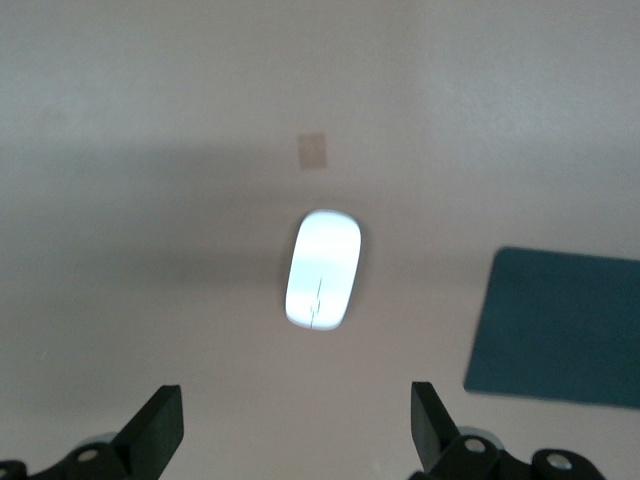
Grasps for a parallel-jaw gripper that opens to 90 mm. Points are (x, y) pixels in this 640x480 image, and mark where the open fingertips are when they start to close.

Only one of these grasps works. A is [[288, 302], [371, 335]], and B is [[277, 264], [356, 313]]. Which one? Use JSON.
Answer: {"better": "B", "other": "finger_hits_object"}

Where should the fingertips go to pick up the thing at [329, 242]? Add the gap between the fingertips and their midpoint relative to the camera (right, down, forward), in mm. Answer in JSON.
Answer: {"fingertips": [[280, 262], [364, 278]], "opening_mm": 80, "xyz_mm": [0, 24, 365]}

